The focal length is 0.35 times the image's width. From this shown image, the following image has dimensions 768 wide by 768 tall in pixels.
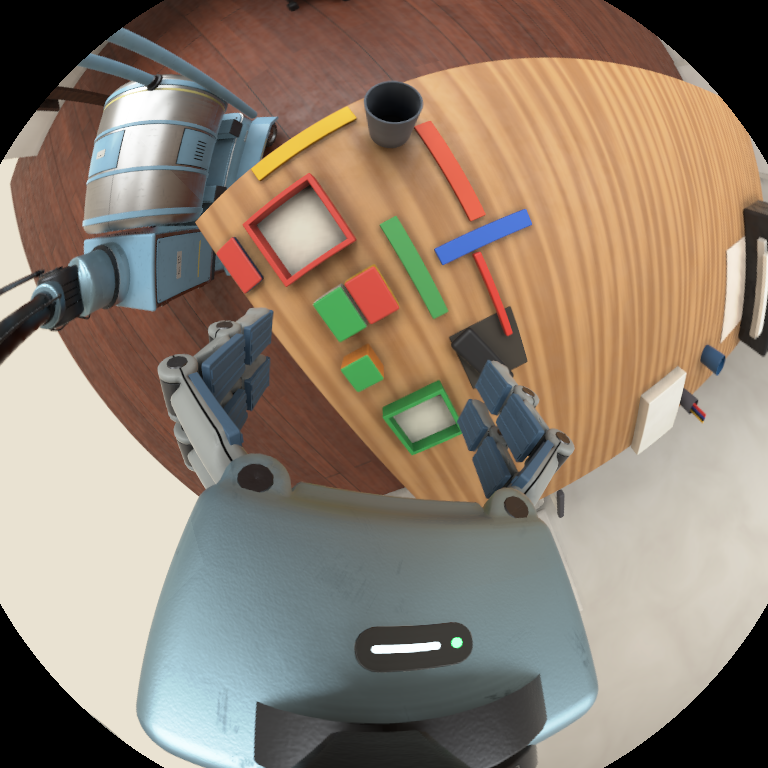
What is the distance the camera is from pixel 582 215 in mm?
325

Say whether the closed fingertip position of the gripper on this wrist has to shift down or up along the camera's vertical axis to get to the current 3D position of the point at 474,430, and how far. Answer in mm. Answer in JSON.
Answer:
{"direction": "down", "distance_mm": 34}

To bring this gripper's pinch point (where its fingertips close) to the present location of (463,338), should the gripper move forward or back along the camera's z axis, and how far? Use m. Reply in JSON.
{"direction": "forward", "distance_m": 0.291}

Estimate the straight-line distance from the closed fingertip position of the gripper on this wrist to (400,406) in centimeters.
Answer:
36.2

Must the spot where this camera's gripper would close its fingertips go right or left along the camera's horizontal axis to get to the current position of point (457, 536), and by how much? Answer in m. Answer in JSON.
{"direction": "right", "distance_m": 0.019}

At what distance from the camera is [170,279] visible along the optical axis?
0.572 m

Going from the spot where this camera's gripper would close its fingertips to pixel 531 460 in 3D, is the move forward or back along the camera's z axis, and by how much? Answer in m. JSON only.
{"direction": "back", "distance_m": 0.071}

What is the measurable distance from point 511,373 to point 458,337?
138 mm

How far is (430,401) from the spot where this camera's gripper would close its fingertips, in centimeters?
39.2

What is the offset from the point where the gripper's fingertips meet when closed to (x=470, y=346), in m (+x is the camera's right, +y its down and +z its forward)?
(0.156, -0.058, 0.299)

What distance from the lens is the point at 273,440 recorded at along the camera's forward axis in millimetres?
1603

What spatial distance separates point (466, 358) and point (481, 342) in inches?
1.57

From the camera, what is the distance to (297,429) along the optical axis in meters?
1.552

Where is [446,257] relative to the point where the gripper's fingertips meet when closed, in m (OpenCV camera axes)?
(0.103, -0.191, 0.230)

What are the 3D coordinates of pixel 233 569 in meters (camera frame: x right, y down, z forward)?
(-0.023, 0.029, 0.030)

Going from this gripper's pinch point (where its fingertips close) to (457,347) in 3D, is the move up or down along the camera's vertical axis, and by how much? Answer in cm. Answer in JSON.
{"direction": "up", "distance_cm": 5.6}

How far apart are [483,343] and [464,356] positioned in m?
0.042

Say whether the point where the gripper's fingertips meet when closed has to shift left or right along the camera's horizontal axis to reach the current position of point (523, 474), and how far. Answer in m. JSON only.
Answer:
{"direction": "right", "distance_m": 0.047}

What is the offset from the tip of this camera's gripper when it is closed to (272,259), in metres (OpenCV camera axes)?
(-0.163, -0.181, 0.200)

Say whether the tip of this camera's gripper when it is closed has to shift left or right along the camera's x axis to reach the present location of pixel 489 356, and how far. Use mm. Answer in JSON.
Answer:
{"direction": "right", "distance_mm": 197}
